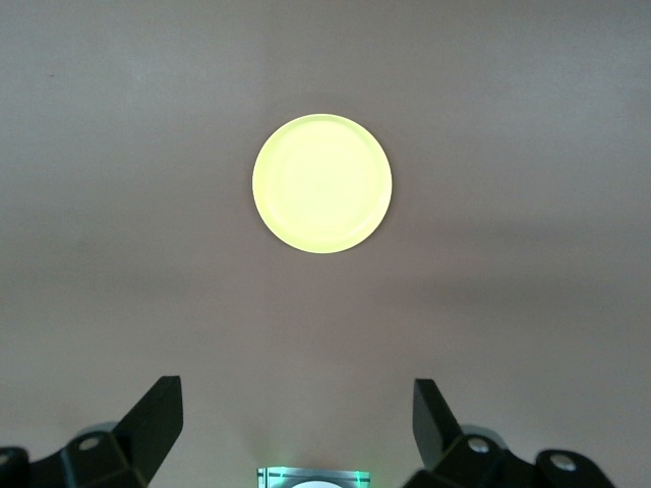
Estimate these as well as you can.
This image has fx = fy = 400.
Seen from the camera, the spot at pixel (231, 61) lies at a depth of 20 inches.
Out of the spot at pixel (473, 105) and the spot at pixel (344, 392), the one further from the camera is the spot at pixel (344, 392).
In this photo, of the spot at pixel (388, 75) and the spot at pixel (19, 348), the one closer to the camera is the spot at pixel (388, 75).
In the real scene, the spot at pixel (388, 75) and the spot at pixel (19, 348) are separated by 27 inches, point to point.
distance from the spot at pixel (295, 218) to the spot at pixel (344, 392) is roughly 12 inches
In this image, the depth of the spot at pixel (295, 218) is roughly 22 inches.
The range from the camera to the spot at pixel (602, 425) is 25 inches.
